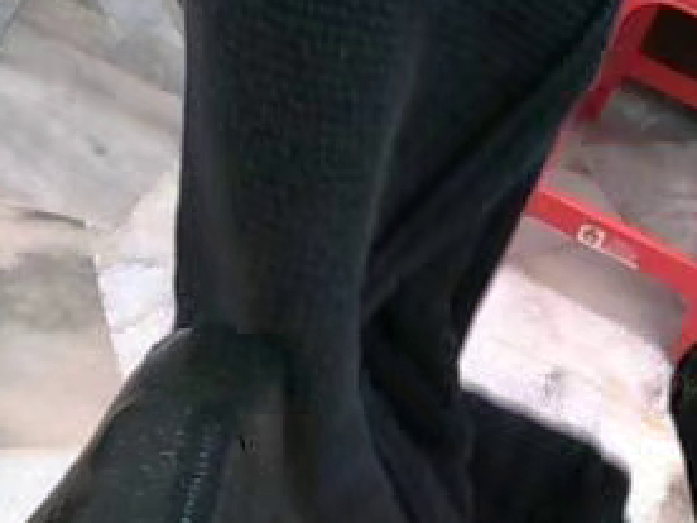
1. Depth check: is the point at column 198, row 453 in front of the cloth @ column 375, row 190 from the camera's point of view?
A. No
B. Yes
B
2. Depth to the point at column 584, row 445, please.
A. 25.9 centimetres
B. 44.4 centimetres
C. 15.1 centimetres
C
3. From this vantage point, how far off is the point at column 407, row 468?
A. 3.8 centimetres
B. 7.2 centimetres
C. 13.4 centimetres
C
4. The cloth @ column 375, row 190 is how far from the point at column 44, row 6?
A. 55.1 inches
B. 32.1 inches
A
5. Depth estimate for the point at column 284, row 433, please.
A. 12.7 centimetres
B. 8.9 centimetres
B
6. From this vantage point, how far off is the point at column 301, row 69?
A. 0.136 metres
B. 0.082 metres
B
